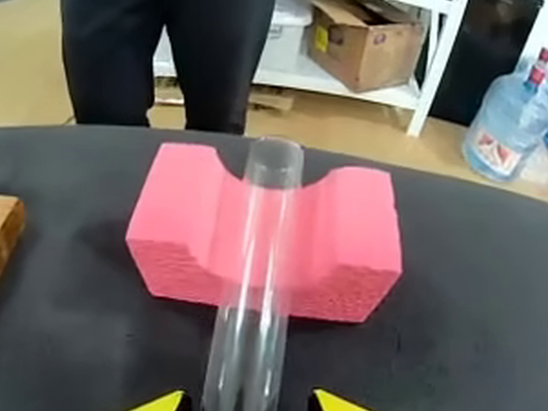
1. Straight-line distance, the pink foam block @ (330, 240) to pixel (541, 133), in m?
1.429 metres
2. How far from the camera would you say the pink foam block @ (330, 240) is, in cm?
11.1 centimetres
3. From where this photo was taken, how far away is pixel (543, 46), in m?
1.433 metres
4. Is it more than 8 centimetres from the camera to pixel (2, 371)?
yes
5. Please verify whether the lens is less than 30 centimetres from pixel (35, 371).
yes
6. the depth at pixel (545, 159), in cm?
147.2 centimetres
